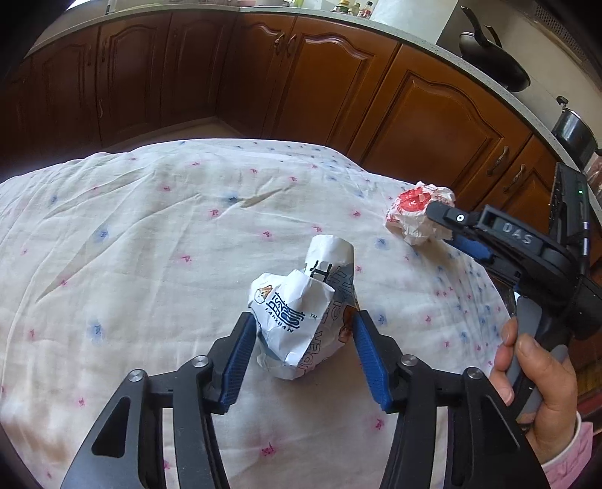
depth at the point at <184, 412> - 5.0 cm
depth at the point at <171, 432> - 8.0 cm
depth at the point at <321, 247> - 11.4 cm
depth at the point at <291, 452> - 9.3 cm
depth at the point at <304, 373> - 11.3 cm
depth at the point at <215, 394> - 6.4 cm
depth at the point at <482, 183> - 50.3 cm
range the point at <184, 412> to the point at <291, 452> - 7.9 cm
